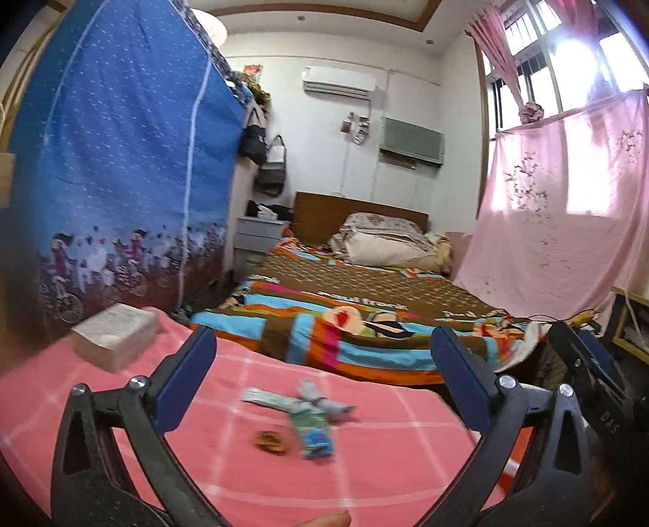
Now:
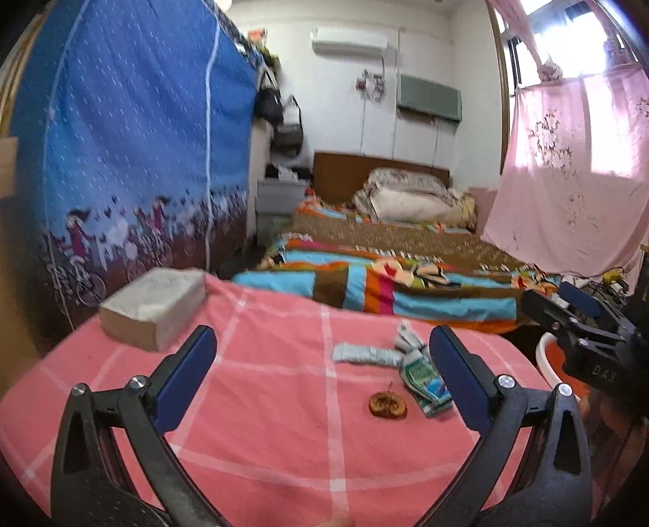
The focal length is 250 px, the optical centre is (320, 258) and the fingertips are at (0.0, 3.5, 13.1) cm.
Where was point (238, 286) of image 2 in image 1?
[186, 326]
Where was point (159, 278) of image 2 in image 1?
[119, 313]
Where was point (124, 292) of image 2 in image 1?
[90, 321]
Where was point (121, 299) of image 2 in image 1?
[87, 326]
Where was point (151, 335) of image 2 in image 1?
[109, 360]
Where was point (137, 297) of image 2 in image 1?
[99, 327]
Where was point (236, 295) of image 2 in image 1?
[179, 335]
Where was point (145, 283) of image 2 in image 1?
[107, 315]
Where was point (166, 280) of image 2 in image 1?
[124, 315]
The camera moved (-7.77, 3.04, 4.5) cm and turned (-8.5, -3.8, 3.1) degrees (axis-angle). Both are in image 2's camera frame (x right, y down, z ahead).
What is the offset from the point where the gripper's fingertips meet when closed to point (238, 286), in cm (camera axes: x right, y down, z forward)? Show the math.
In image 1: (186, 326)
Lens distortion: too large to triangulate
Depth ≈ 31.9 cm
Right of the camera ≈ -10.9 cm
Down from the camera ≈ 3.7 cm
From the fingertips = (right, down, depth) − fingertips = (-10.9, 3.7, 31.9) − (0.0, 3.5, 13.1) = (-10.9, 0.2, 18.8) cm
Between the fingers? no
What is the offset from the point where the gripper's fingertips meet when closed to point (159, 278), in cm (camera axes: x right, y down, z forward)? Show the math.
In image 1: (119, 313)
Lens distortion: too large to triangulate
Depth ≈ 27.1 cm
Right of the camera ≈ -20.5 cm
Down from the camera ≈ 2.5 cm
From the fingertips = (right, down, depth) − fingertips = (-20.5, 2.5, 27.1) − (0.0, 3.5, 13.1) = (-20.5, -1.0, 14.0) cm
Between the fingers? no
